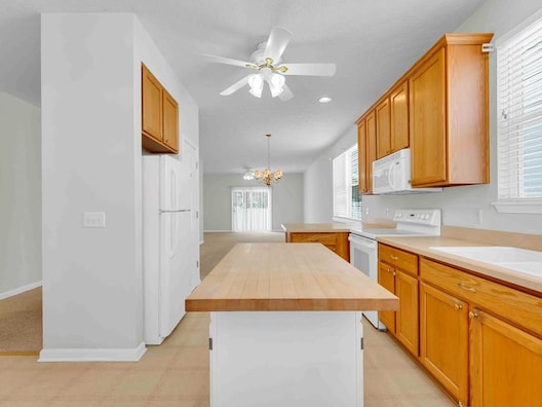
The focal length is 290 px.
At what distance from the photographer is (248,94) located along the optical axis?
389cm

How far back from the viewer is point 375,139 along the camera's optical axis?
339 cm

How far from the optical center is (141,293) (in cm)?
246

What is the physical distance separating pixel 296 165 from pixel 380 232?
7811mm

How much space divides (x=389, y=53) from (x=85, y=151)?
2.89m

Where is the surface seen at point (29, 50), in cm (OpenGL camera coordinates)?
(-236, 149, -287)

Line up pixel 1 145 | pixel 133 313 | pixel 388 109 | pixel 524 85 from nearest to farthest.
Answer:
pixel 524 85 → pixel 133 313 → pixel 388 109 → pixel 1 145

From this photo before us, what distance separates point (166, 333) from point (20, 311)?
200cm

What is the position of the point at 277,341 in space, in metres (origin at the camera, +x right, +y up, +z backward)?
(0.03, -0.55, -1.17)

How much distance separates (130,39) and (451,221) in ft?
9.98

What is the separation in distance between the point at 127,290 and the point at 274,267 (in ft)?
4.85

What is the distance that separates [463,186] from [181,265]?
2.69 m

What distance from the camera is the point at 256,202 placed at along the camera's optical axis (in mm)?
12891

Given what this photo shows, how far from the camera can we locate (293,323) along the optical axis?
1.18m

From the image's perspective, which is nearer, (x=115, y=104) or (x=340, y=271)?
(x=340, y=271)

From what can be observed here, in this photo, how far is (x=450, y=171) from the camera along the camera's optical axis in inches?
82.2

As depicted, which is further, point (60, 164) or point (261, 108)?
point (261, 108)

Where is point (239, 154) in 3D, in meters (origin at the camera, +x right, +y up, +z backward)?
(-0.89, 1.38, -8.33)

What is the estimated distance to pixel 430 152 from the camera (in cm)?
230

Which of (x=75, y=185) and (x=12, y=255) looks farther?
(x=12, y=255)

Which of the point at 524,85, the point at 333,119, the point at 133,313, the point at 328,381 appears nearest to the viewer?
the point at 328,381

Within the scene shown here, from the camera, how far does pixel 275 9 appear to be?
7.27 feet

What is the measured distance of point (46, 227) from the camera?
231 centimetres
